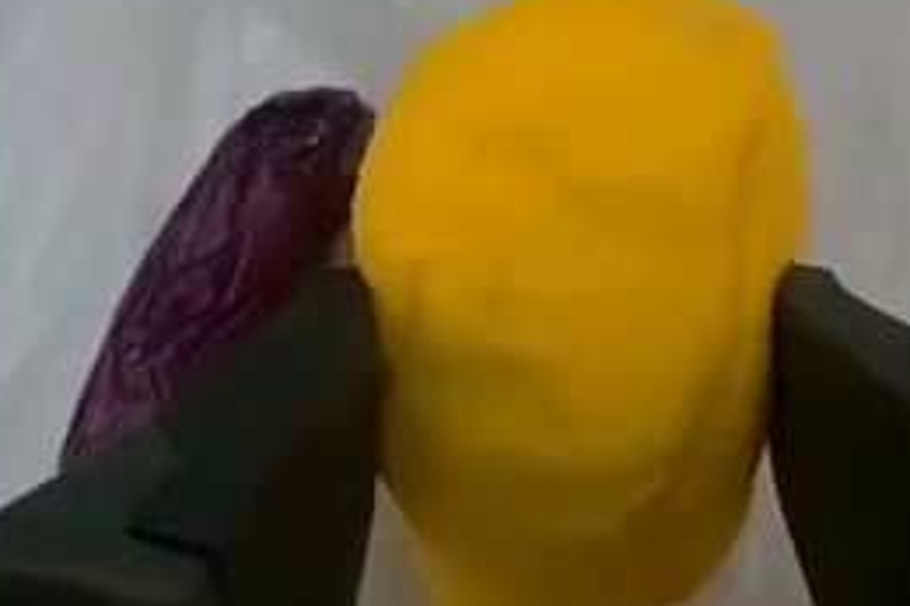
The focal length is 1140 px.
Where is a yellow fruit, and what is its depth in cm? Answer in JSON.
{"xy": [586, 173], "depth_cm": 8.8}
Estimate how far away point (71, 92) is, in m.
0.141
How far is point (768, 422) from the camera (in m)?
0.097
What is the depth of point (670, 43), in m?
0.095
